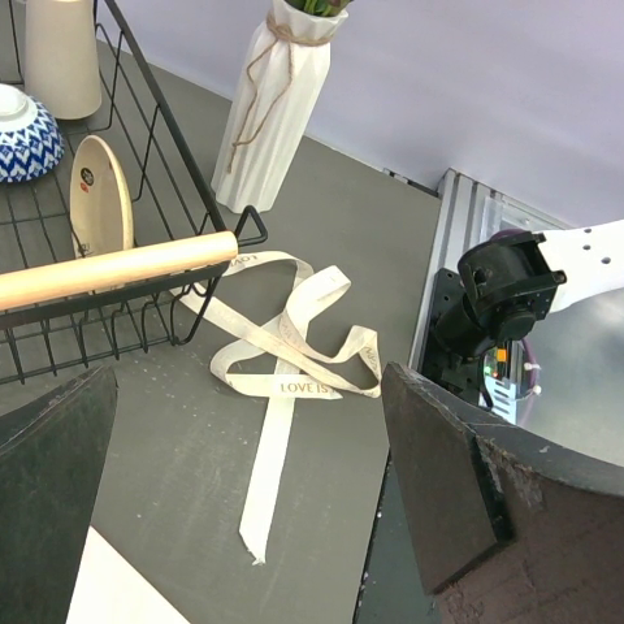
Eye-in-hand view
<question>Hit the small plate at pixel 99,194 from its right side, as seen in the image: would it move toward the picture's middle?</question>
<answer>no</answer>
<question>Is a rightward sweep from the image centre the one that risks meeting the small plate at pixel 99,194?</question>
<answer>no</answer>
